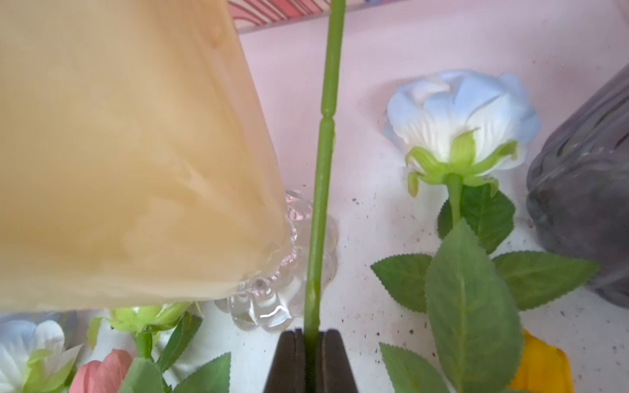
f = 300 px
Input: Tell me by how much the spot at pixel x=509, y=148 is farther from the camera than the spot at pixel x=415, y=376. Measure in mm. Reply in plain English.
Output: 29 mm.
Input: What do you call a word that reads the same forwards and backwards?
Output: A word that reads the same in both directions is called a palindrome.
Input: what is the distance from camera to the spot at pixel x=292, y=0 minus the distance to the spot at pixel x=529, y=298
Measure in mm. Reply in plain English.
Output: About 206 mm further away.
Input: How far away from the viewer does the white-blue rose seen at x=462, y=117 sit in mm? Reply in plain English.
Output: Depth: 158 mm.
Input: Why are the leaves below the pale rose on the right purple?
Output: They aren't purple; they're green.
Input: Where along the depth axis is the spot at pixel x=275, y=28, counting from the camera in mm? Reply in plain English.
Output: Maybe 332 mm.
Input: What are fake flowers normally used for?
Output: Decoration
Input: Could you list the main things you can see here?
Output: Artificial-looking flowers, leaves, a green stem, glassware, a cream-coloured object and gripper jaws
